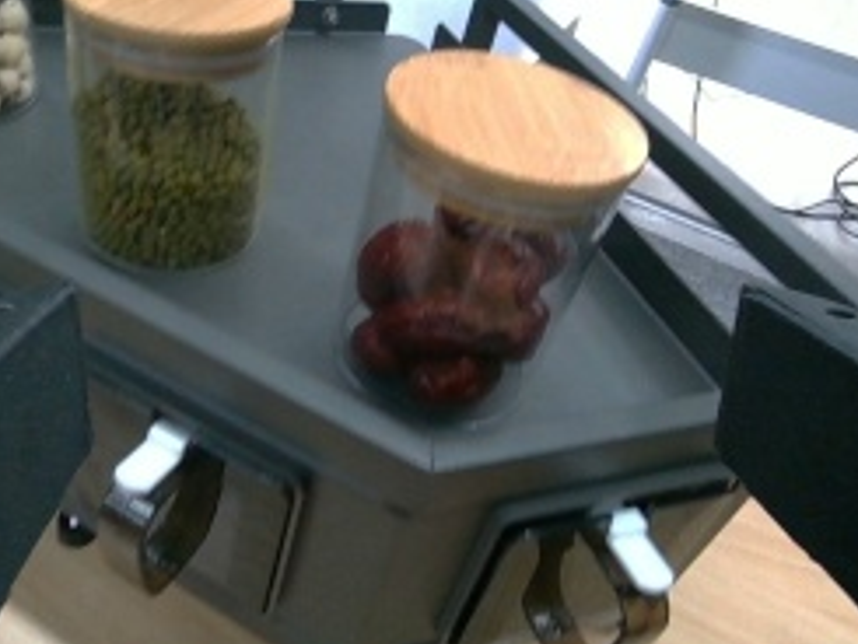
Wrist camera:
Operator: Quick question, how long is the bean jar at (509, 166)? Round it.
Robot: 10 cm
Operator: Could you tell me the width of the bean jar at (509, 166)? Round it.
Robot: 6 cm
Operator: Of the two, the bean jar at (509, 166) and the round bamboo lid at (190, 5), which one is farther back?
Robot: the round bamboo lid
